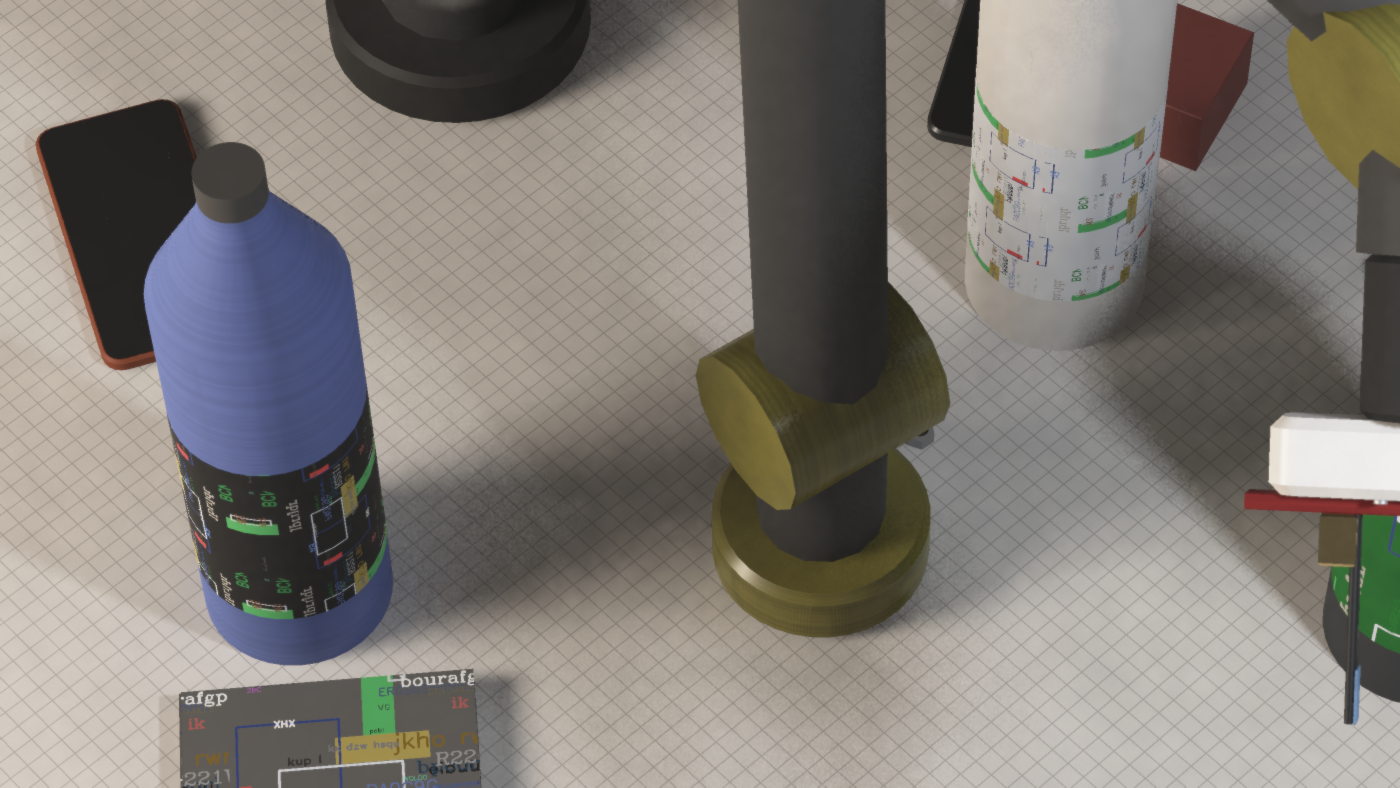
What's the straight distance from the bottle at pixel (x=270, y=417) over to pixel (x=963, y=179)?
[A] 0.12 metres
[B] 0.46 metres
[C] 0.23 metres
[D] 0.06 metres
B
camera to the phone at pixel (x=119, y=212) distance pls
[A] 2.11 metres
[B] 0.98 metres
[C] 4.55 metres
A
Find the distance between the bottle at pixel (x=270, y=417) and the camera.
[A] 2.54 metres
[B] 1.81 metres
B
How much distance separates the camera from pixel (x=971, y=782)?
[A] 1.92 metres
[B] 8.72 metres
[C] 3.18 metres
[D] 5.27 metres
A
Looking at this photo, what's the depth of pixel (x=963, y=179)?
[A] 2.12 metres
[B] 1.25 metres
A
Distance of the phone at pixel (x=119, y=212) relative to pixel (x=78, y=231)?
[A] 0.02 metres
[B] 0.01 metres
A
